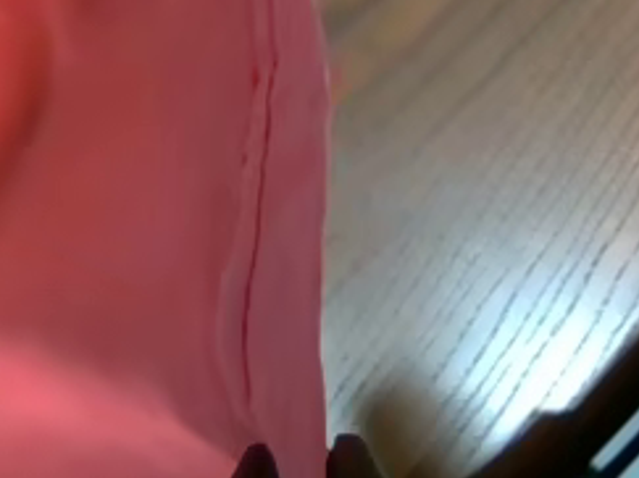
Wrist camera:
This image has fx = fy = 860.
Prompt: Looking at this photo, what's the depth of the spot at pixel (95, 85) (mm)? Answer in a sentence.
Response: From the lens, the spot at pixel (95, 85) is about 291 millimeters away.

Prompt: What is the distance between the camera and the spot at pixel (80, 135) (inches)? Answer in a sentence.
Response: Looking through the camera, the spot at pixel (80, 135) is about 11.6 inches away.

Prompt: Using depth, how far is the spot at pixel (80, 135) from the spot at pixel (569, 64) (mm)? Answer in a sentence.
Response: As the crow flies, the spot at pixel (80, 135) to the spot at pixel (569, 64) is 178 millimeters.

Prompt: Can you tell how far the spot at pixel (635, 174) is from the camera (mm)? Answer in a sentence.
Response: From the lens, the spot at pixel (635, 174) is about 323 millimeters away.

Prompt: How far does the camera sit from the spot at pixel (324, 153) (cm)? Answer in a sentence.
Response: From the viewpoint of this photo, the spot at pixel (324, 153) is 31.8 centimeters away.

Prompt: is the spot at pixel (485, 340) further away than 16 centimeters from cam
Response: yes

